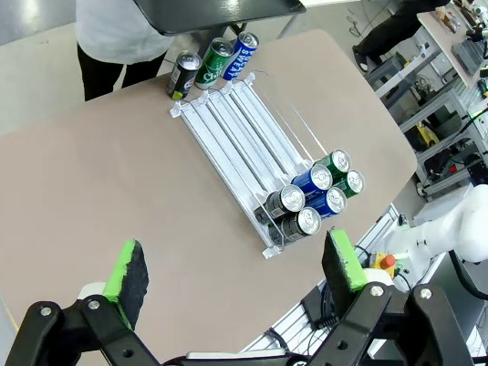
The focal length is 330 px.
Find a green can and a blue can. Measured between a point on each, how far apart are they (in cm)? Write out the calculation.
Green can: pixel (352, 183), depth ≈ 63.1 cm
Blue can: pixel (314, 183), depth ≈ 59.9 cm
Gap in the image plane ≈ 9.6 cm
Depth gap = 63.1 - 59.9 = 3.2 cm
Distance = √(gap in the image plane² + depth gap²) = √(9.6² + 3.2²) = 10.1 cm
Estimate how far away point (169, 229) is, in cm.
61.5
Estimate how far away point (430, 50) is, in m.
1.856
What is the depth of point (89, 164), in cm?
61.2
